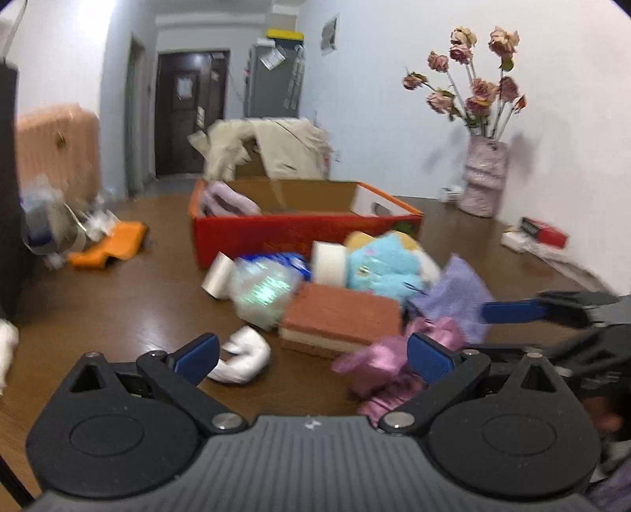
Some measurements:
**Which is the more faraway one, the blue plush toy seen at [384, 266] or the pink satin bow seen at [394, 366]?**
blue plush toy

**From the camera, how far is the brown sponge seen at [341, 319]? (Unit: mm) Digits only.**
243

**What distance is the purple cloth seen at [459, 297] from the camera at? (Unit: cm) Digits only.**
27.6

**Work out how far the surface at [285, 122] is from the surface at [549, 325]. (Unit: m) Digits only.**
1.188

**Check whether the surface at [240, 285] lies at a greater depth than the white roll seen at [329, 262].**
No

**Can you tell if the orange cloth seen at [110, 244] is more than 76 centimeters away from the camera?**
No

